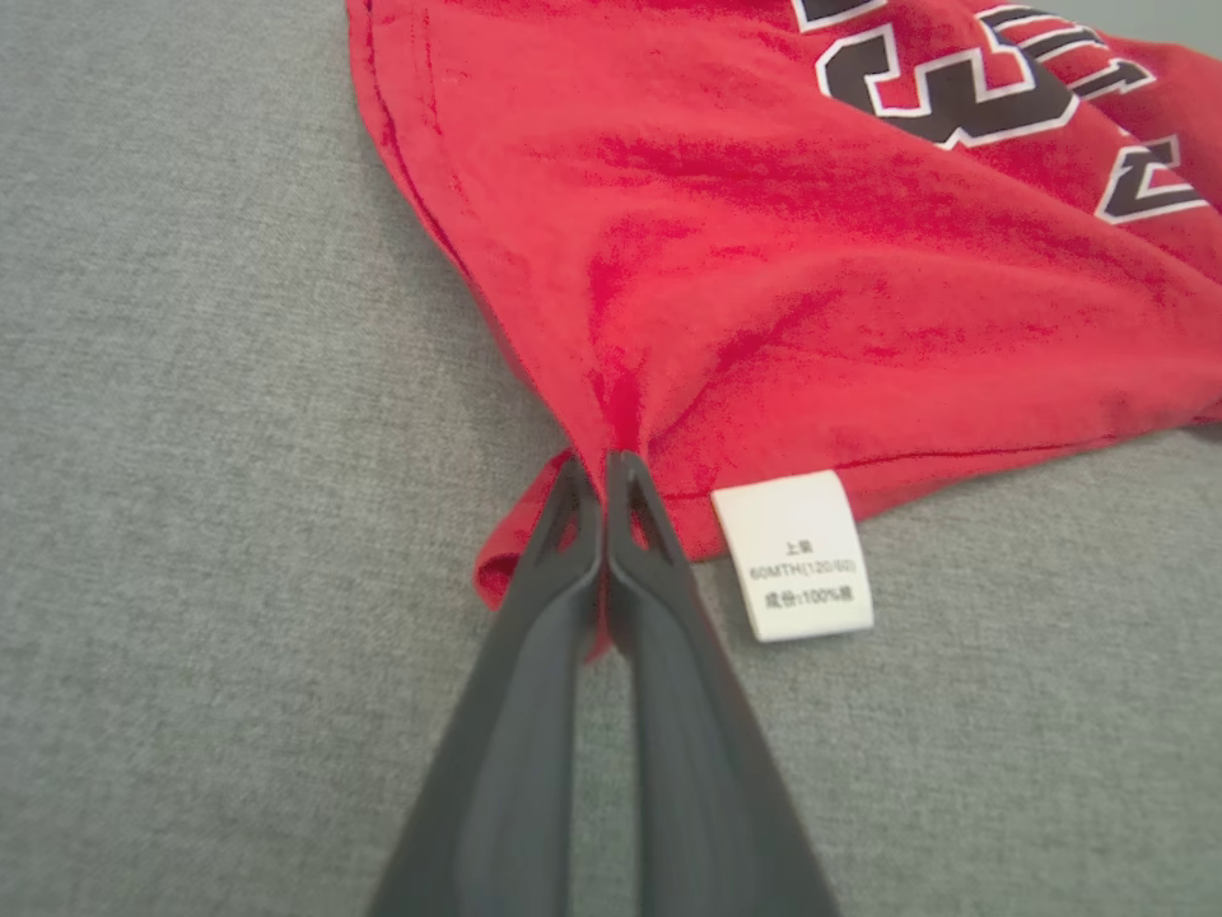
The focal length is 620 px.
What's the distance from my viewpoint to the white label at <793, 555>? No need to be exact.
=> ~0.11 m.
